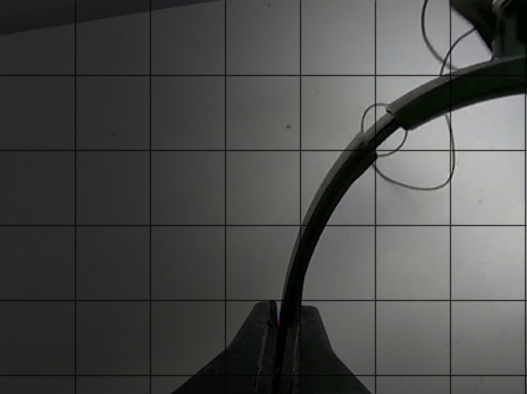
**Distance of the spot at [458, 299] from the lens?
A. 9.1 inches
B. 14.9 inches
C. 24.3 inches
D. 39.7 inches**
C

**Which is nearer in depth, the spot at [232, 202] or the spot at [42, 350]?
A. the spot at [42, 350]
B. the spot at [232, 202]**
A

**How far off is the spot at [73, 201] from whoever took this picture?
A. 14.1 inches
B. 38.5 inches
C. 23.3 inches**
C

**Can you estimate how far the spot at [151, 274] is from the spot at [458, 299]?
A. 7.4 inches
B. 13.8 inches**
B

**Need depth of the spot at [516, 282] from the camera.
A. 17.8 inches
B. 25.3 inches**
B

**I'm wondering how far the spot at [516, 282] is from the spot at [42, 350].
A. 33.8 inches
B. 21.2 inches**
B

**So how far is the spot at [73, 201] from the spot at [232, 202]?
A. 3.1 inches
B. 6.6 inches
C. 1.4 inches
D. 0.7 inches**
B

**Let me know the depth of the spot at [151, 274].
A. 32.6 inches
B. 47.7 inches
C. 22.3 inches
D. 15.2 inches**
C

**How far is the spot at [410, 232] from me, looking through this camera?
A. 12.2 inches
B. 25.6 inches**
B

